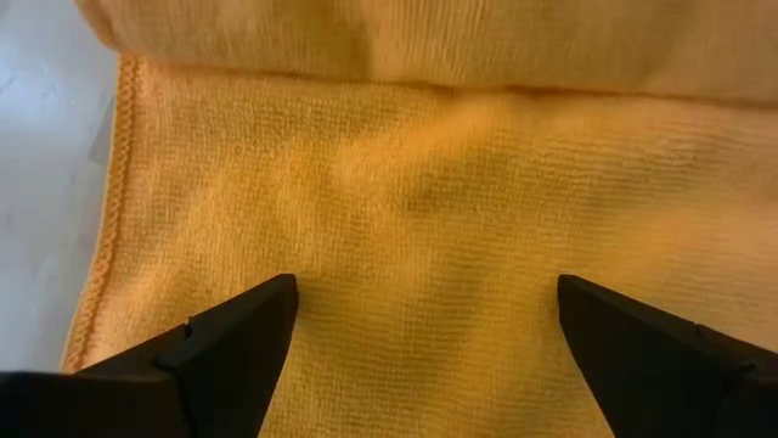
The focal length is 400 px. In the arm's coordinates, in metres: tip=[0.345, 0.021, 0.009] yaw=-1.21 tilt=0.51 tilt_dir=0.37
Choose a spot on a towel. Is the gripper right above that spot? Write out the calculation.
Towel: pixel (409, 184)
Where the gripper would land: (428, 291)
Error right in the image ≈ -0.006 m
Error up in the image ≈ 0.030 m
Image right, in the arm's axes = (cos(yaw), sin(yaw)) = (cos(-1.21), sin(-1.21)) = (0.353, -0.936)
Image up, in the arm's axes = (-sin(yaw), cos(yaw)) = (0.936, 0.353)
Move = error right * image right + error up * image up = -0.006 * (0.353, -0.936) + 0.030 * (0.936, 0.353) = (0.026, 0.016) m
New position = tip + move = (0.345, 0.021) + (0.026, 0.016) = (0.371, 0.037) m
Length of the move = sqrt(0.026^2 + 0.016^2) = 0.031 m
Lined up (within 0.02 m)? 0.031 >= 0.02, so no
